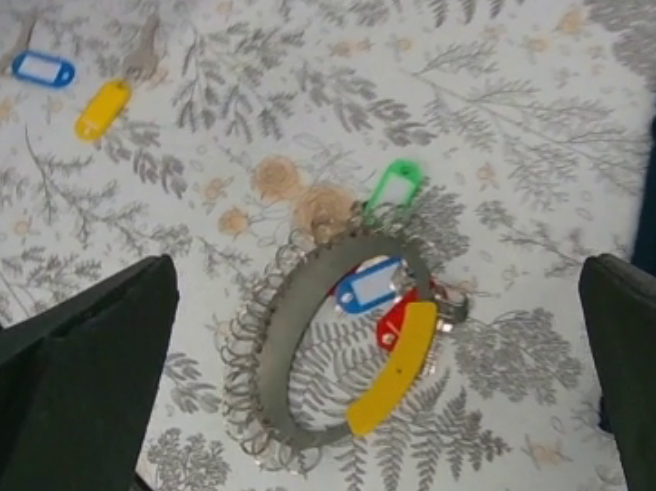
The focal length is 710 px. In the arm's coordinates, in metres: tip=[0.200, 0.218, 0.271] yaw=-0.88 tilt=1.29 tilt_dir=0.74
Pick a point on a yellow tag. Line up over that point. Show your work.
Yellow tag: at (383, 397)
Going straight down, the gripper lands at: (453, 403)
Offset right in the picture ~ -0.037 m
Offset up in the picture ~ 0.002 m
Picture right, in the arm's axes = (cos(yaw), sin(yaw)) = (cos(-0.88), sin(-0.88)) = (0.637, -0.771)
Picture up, in the arm's axes = (-sin(yaw), cos(yaw)) = (0.771, 0.637)
Move = offset right * picture right + offset up * picture up = -0.037 * (0.637, -0.771) + 0.002 * (0.771, 0.637) = (-0.022, 0.030) m
Target = tip + move = (0.200, 0.218) + (-0.022, 0.030) = (0.178, 0.248) m
Length of the move = sqrt((-0.022)**2 + 0.030**2) = 0.037 m
Lined up to begin with (within 0.02 m)? 0.037 >= 0.02, so no
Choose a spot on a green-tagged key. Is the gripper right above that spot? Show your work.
Green-tagged key: at (399, 185)
Going straight down, the gripper lands at: (453, 403)
Offset right in the picture ~ -0.029 m
Offset up in the picture ~ 0.129 m
Picture right, in the arm's axes = (cos(yaw), sin(yaw)) = (cos(-0.88), sin(-0.88)) = (0.637, -0.771)
Picture up, in the arm's axes = (-sin(yaw), cos(yaw)) = (0.771, 0.637)
Move = offset right * picture right + offset up * picture up = -0.029 * (0.637, -0.771) + 0.129 * (0.771, 0.637) = (0.081, 0.105) m
Target = tip + move = (0.200, 0.218) + (0.081, 0.105) = (0.281, 0.323) m
Length of the move = sqrt(0.081**2 + 0.105**2) = 0.133 m
Lined up (within 0.02 m)? 0.133 >= 0.02, so no
